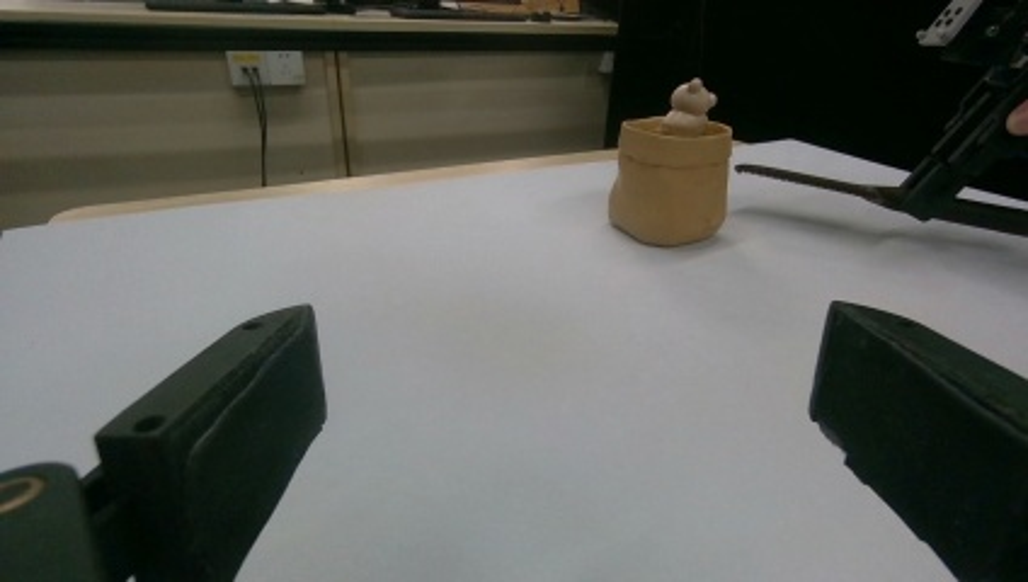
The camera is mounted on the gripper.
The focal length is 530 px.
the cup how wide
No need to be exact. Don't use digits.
seventy-five millimetres
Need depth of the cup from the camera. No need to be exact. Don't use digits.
three hundred forty-six millimetres
